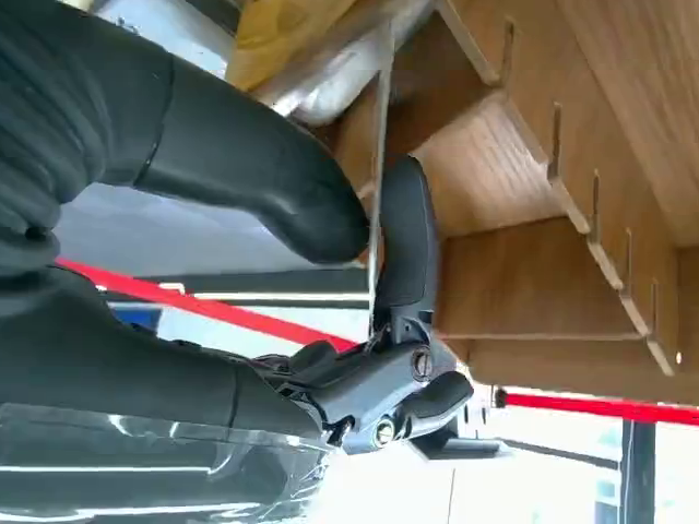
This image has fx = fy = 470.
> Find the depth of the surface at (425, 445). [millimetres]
1121
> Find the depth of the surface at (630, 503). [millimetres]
2622
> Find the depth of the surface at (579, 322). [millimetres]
200
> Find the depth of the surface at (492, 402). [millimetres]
1416
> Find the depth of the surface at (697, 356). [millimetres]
187
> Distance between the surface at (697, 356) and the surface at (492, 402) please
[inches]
52.1
